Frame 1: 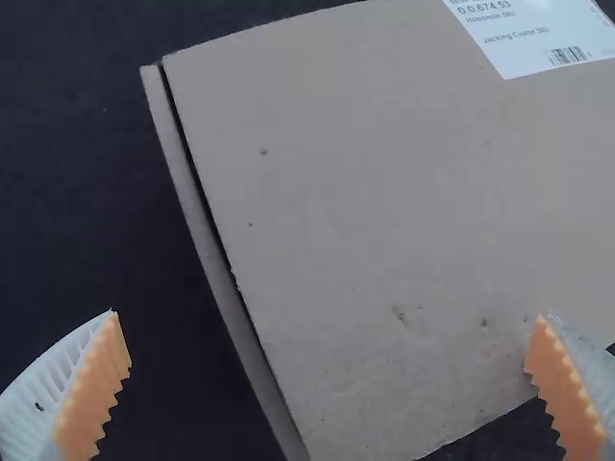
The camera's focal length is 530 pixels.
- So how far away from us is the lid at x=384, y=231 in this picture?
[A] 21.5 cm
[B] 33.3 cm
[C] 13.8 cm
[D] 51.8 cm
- [C] 13.8 cm
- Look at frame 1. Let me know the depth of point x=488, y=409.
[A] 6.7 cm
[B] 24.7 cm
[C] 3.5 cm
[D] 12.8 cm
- [D] 12.8 cm
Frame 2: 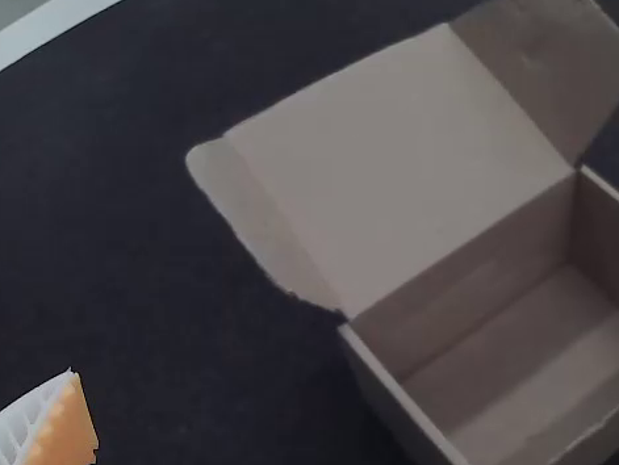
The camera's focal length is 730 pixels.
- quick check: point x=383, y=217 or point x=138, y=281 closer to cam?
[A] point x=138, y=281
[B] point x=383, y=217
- [B] point x=383, y=217
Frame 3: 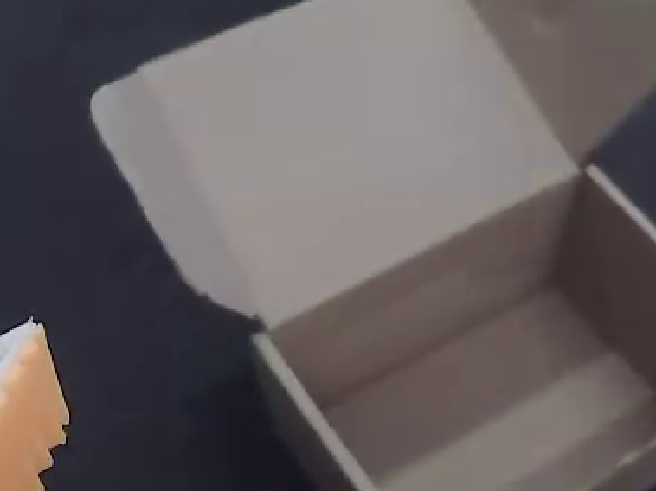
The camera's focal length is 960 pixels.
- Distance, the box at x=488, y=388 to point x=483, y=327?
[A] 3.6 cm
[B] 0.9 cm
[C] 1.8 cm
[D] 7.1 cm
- [A] 3.6 cm
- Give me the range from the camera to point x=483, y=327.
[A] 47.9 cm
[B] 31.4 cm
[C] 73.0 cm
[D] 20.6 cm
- [A] 47.9 cm
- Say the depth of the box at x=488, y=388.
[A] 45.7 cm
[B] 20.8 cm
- [A] 45.7 cm
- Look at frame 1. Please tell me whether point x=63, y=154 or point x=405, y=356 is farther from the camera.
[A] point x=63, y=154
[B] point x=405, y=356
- [A] point x=63, y=154
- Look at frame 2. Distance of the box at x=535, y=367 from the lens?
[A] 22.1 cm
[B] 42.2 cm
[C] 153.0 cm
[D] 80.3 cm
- [B] 42.2 cm
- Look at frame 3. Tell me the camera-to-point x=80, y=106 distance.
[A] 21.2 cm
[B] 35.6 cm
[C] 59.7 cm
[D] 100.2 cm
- [C] 59.7 cm
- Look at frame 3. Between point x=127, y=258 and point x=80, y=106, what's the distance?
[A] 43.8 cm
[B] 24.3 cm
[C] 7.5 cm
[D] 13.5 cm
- [D] 13.5 cm
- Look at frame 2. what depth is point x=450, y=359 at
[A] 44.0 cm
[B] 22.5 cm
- [A] 44.0 cm
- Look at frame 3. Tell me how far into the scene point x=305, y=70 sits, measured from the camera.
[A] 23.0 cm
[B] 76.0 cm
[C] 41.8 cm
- [C] 41.8 cm
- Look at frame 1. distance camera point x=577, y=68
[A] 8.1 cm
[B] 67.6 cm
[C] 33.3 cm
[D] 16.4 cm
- [D] 16.4 cm
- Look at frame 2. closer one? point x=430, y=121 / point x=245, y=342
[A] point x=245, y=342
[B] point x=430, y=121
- [B] point x=430, y=121
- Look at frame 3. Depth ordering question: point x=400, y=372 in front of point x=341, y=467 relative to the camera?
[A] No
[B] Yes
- [A] No
